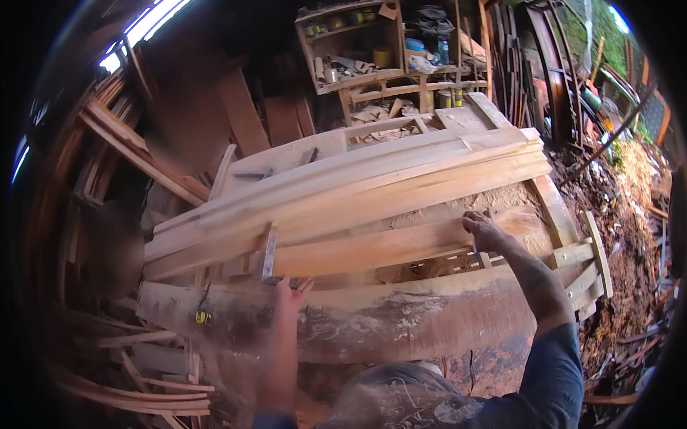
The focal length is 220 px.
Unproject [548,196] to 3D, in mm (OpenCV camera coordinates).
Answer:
(811, -80, 590)

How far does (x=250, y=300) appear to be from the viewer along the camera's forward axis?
0.642 metres

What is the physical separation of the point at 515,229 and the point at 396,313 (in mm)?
432

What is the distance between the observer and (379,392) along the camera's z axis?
27.2cm

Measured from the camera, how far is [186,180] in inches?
76.73

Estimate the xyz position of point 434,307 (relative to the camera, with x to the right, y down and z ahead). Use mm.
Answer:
(247, 253, 525)

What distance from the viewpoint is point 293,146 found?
112.3 centimetres

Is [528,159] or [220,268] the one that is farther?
[220,268]

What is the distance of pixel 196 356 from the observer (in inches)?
23.07

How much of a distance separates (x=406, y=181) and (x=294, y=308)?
0.500 metres

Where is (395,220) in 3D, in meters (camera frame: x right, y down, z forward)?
(0.177, 0.019, 0.743)

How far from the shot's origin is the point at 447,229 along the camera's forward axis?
57.4cm

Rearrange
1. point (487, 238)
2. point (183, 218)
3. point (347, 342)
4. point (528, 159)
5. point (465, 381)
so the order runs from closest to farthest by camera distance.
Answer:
point (487, 238) → point (347, 342) → point (528, 159) → point (183, 218) → point (465, 381)

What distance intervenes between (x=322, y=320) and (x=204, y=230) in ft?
1.925

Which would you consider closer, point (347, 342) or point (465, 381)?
point (347, 342)

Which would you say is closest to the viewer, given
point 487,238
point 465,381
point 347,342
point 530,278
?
point 530,278

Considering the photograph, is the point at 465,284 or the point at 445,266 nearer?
the point at 465,284

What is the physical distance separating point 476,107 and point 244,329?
4.744 ft

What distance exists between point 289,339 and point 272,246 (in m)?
0.312

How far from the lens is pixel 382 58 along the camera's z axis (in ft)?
4.532

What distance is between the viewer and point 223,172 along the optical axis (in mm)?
1138

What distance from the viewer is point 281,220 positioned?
0.727 meters

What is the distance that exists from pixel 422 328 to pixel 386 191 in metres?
0.428
